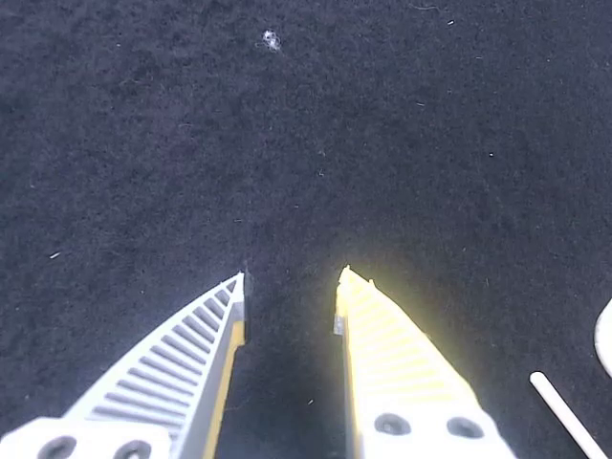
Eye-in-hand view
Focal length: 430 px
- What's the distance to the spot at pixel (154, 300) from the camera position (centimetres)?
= 14.8
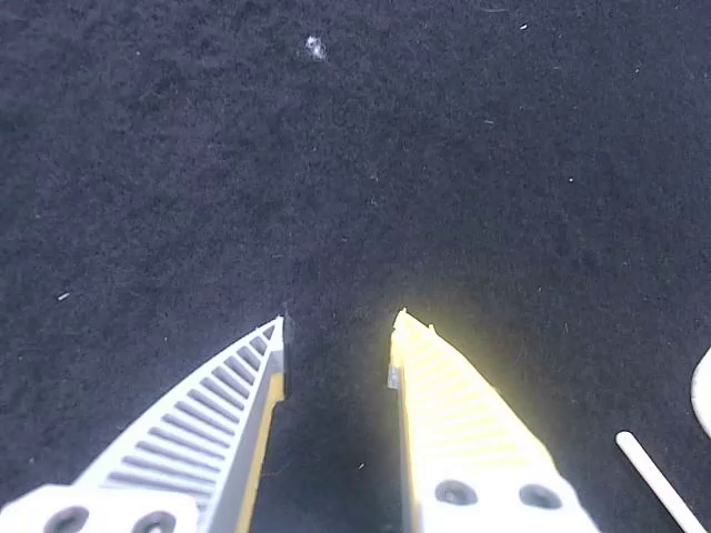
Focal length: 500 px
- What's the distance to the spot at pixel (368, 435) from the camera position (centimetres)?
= 15.4
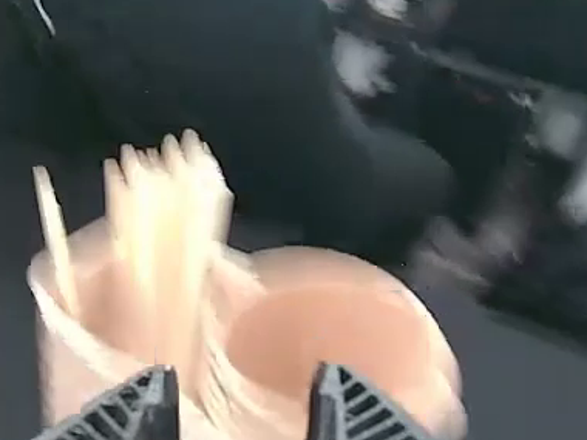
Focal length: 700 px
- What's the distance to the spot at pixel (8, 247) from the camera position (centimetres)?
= 43.4
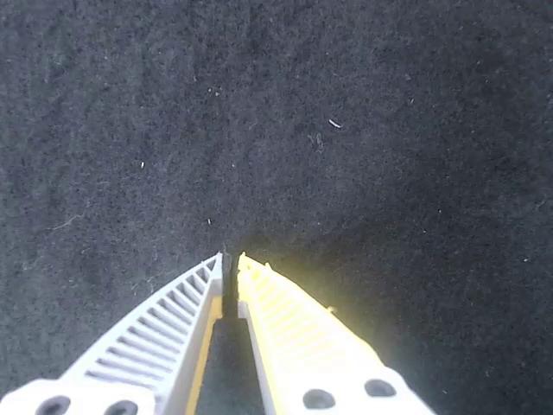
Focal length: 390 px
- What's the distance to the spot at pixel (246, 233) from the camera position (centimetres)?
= 13.3
